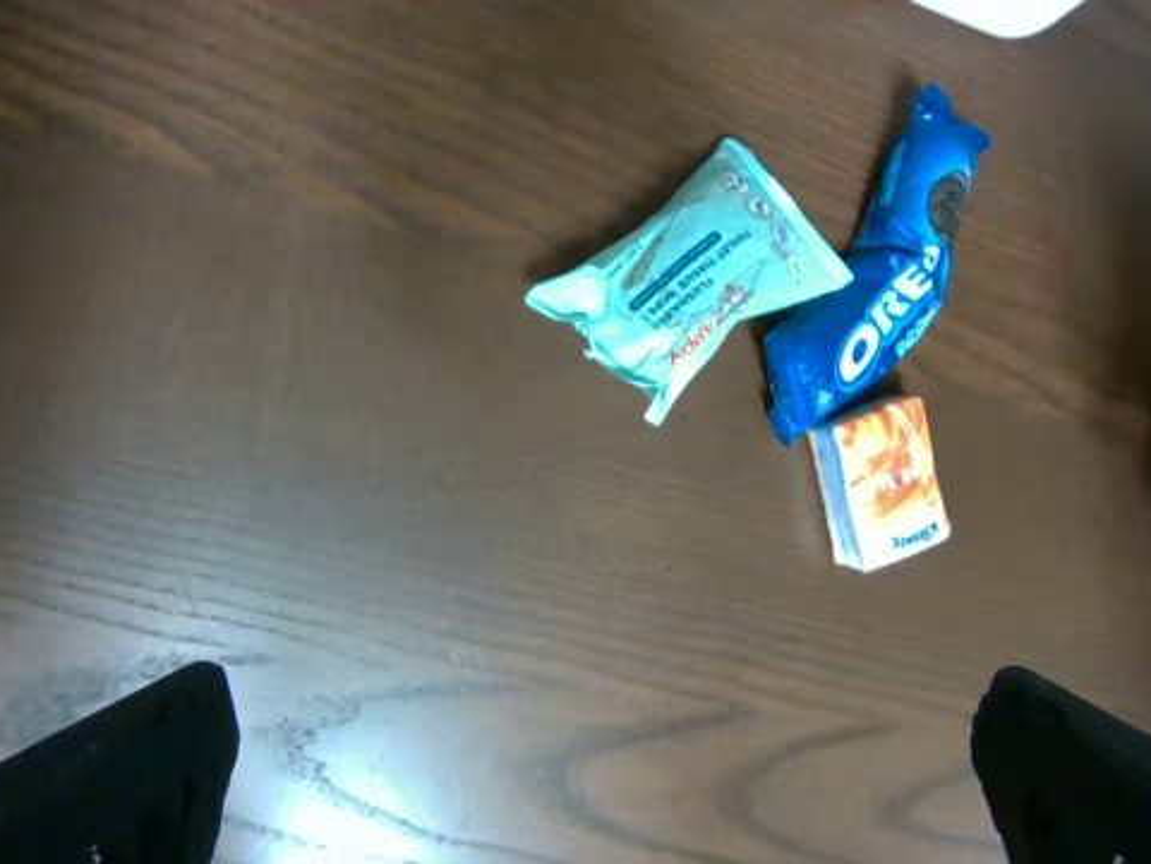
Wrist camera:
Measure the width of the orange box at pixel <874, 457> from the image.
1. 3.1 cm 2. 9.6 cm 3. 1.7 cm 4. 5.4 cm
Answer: 4.
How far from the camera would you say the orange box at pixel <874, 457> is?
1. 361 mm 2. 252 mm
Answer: 1.
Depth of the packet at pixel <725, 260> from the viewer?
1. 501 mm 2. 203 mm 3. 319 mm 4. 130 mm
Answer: 3.
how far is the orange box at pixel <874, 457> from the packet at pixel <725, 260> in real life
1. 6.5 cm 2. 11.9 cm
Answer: 2.
